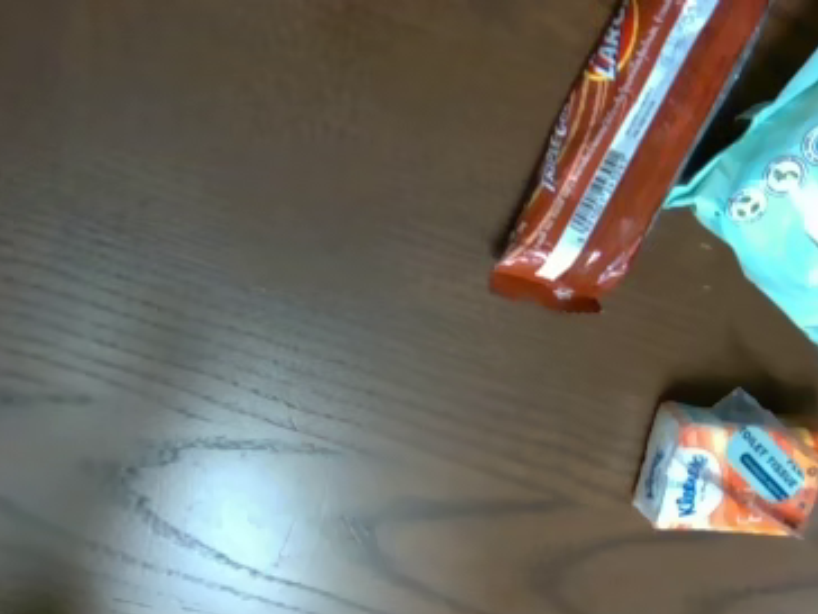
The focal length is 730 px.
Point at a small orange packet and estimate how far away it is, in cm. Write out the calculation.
Pixel: (735, 475)
Edge pixels: (736, 531), (743, 391)
Apparent size = sqrt((743 - 736)^2 + (531 - 391)^2) = 140 px
Physical size ≈ 6.2 cm
Depth = focal length * physical size / apparent size = 730 * 6.2 / 140 = 32.3 cm
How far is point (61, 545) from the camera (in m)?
0.32
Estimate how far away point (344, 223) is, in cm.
28.3
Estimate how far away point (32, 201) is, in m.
0.27
